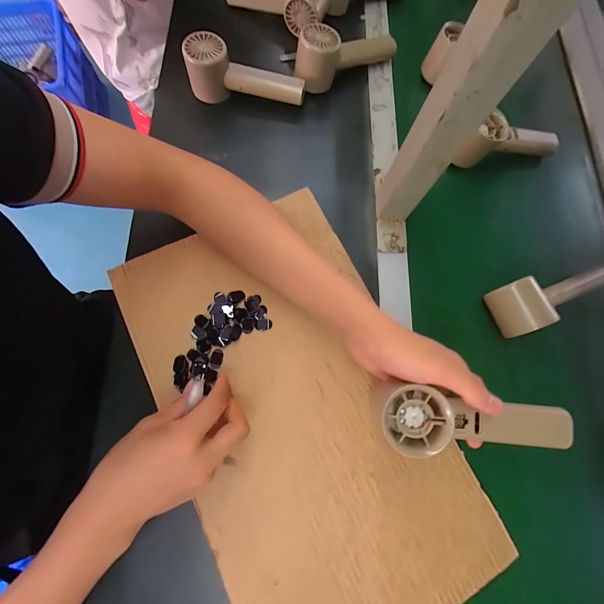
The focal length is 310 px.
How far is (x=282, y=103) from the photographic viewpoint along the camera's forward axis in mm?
432

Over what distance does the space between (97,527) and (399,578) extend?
27.5cm

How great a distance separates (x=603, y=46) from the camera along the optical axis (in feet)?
1.535

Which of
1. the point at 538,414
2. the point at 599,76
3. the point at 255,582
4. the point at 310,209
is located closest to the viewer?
the point at 538,414

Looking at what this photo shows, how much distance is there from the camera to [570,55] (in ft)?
1.642

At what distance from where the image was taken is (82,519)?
237mm

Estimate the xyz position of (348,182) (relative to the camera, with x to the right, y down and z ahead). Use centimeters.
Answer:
(6.7, -17.2, 44.2)

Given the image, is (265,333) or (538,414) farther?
(265,333)

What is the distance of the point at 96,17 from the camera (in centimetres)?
56.0

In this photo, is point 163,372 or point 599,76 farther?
point 599,76

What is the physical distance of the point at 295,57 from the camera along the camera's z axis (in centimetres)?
45.6

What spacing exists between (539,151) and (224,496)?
0.596m

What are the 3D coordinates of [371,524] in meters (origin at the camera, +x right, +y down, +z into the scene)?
(0.070, 0.223, 0.308)

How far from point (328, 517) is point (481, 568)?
0.519 ft

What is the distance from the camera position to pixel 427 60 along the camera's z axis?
463mm

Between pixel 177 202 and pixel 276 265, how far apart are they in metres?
0.113

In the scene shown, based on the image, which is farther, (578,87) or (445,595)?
(578,87)

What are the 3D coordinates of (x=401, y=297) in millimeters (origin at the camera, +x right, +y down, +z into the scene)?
(144, -7, 441)

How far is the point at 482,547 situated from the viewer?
1.008ft

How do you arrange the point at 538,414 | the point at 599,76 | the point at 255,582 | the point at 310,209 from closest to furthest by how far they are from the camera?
the point at 538,414 → the point at 255,582 → the point at 310,209 → the point at 599,76

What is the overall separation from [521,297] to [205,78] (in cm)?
47.8

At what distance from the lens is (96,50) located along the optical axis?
620mm

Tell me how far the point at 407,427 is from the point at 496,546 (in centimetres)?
18.1
